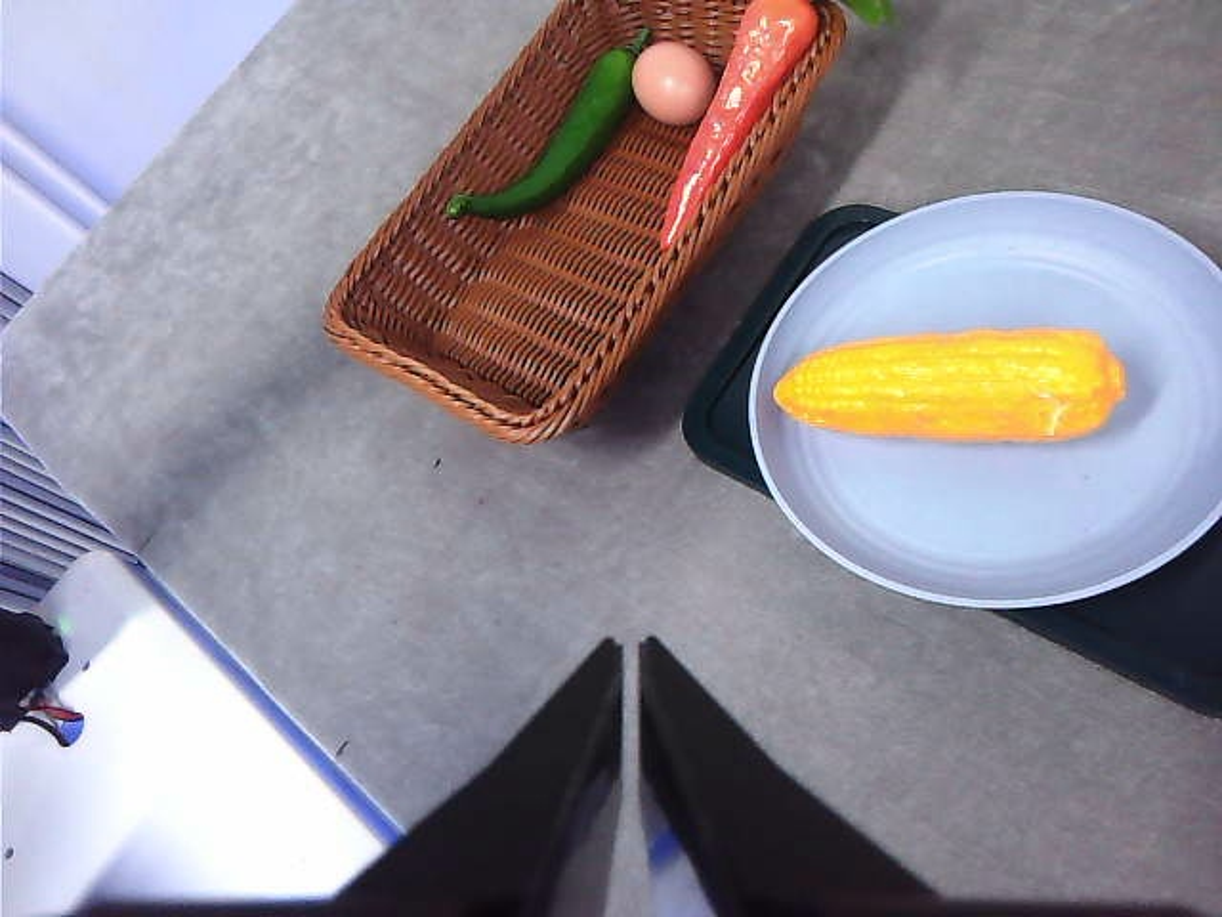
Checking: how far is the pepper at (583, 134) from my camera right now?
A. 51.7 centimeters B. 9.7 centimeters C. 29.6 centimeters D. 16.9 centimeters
A.

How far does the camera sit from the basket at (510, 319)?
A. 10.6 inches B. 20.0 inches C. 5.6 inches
B.

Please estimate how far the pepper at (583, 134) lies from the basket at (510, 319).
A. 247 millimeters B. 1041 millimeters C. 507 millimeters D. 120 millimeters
D.

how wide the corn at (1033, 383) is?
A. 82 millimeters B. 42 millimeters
B.

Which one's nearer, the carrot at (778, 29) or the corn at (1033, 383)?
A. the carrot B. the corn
B.

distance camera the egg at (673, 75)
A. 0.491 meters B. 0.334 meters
A.

